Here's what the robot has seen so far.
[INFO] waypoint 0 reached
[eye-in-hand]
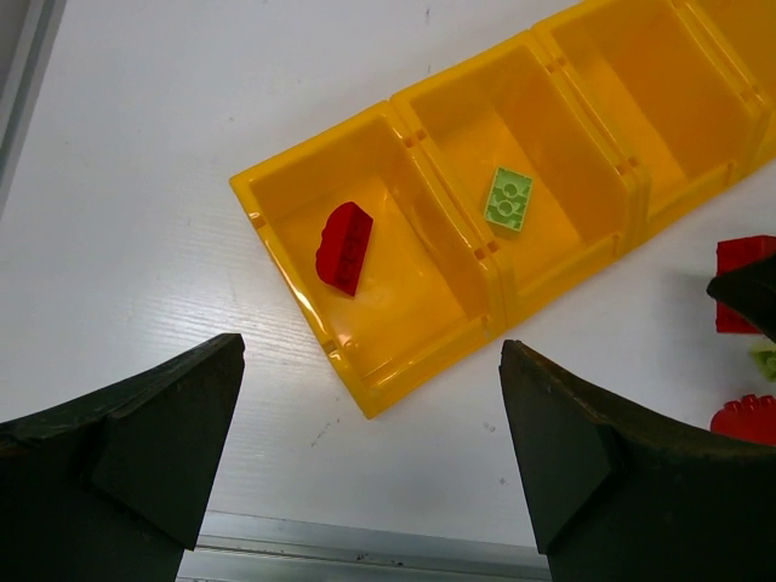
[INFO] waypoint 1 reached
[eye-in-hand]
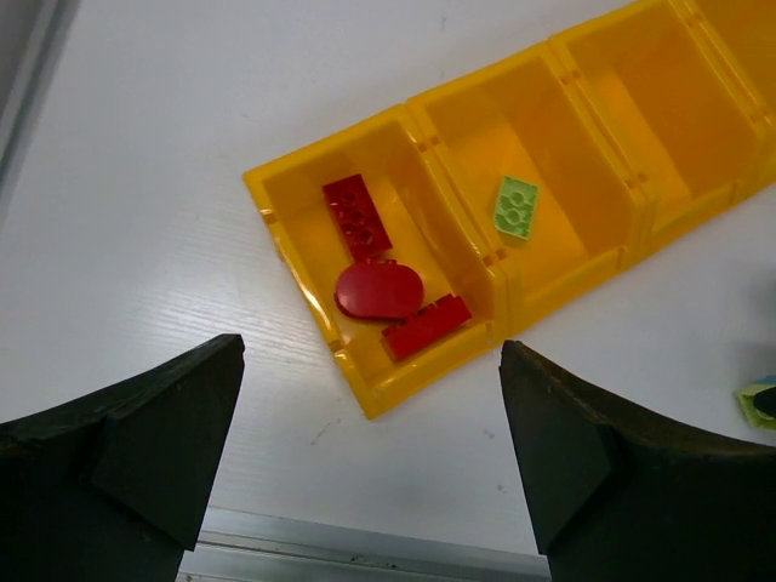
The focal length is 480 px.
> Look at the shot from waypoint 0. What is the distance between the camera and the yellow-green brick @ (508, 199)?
It's roughly 375 mm from the lens.
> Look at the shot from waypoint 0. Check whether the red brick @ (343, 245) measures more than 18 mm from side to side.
Yes.
